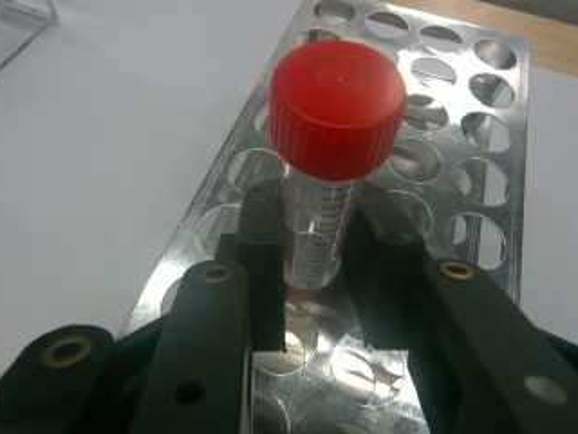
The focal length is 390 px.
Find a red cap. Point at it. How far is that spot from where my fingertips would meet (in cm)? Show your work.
Where the fingertips would meet: at (316, 239), depth ≈ 11.2 cm
Red cap: at (340, 96), depth ≈ 5.6 cm
Ahead = object depth − fingertip depth = 5.6 − 11.2 = -5.6 cm
Right of the fingertips ≈ -0.1 cm
Down from the fingertips ≈ -2.4 cm
Distance = √(ahead² + right² + down²) = √((-5.6)² + (-0.1)² + (-2.4)²) = 6.1 cm
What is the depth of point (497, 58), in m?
0.16
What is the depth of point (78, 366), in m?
0.05
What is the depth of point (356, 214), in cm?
8.8
